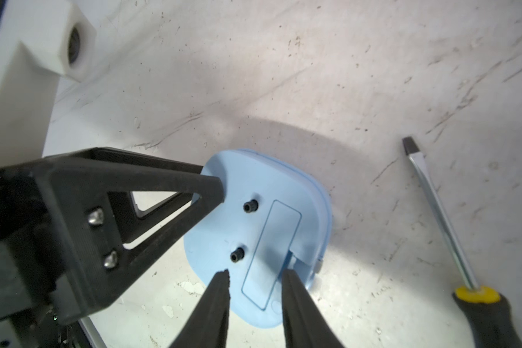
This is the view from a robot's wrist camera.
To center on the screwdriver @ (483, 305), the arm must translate right.
